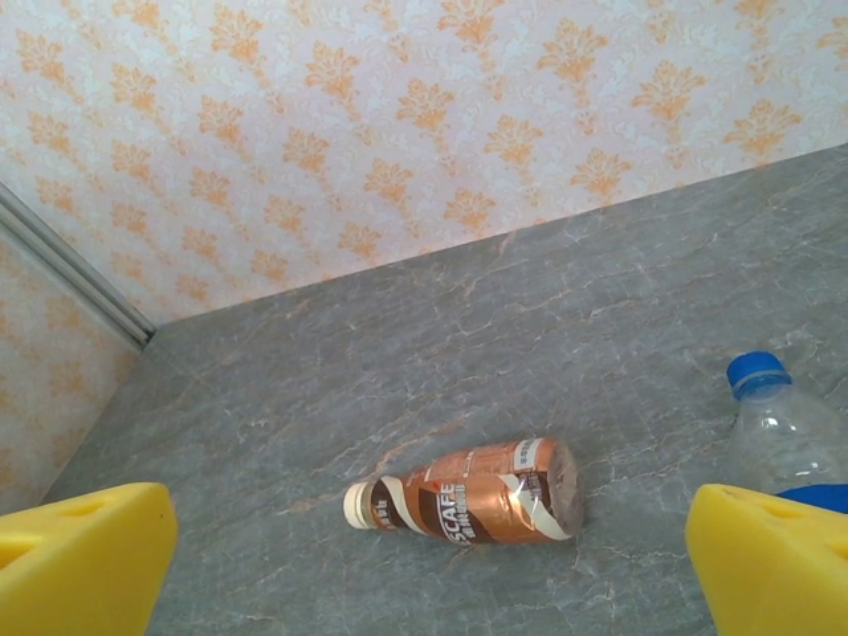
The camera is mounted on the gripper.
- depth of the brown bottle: 11.6 in
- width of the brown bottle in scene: 2.1 in
